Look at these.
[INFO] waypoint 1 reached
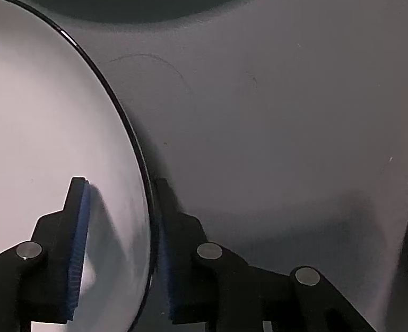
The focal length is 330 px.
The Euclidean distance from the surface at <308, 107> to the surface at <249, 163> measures 3.2 cm.
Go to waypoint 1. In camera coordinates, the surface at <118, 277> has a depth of 11.2 cm.
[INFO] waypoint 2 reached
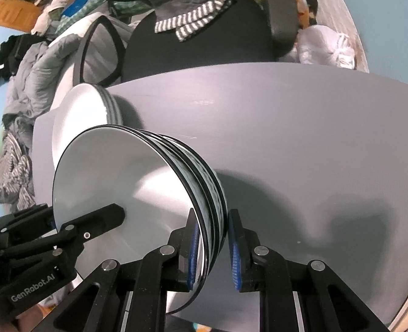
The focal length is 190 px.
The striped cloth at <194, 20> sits 42.6 cm from the camera.
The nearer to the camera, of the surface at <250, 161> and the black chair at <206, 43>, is the surface at <250, 161>.
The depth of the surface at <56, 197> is 10.1 cm.
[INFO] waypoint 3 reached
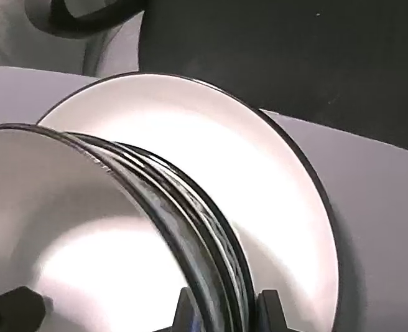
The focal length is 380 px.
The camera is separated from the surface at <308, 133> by 18.9 cm.
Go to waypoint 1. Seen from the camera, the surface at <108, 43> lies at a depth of 12.0 cm.
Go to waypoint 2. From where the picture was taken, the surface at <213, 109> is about 20.8 cm away.
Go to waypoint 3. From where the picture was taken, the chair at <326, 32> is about 42.0 cm away.
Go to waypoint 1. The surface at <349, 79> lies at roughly 12.4 cm from the camera.
